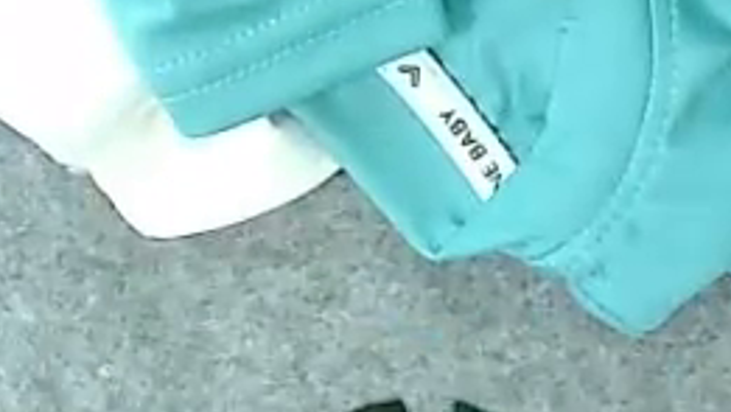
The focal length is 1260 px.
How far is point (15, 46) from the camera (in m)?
0.24
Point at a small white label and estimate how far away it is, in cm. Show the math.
Pixel: (421, 82)
Endpoints: (401, 57), (503, 184)
Size in the image = √((503 - 401)² + (184 - 57)²) = 163 px
True size ≈ 3.2 cm
Depth = focal length × true size / size in the image = 1260 × 3.2 / 163 = 24.7 cm
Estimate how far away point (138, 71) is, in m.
0.24
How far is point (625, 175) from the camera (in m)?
0.24
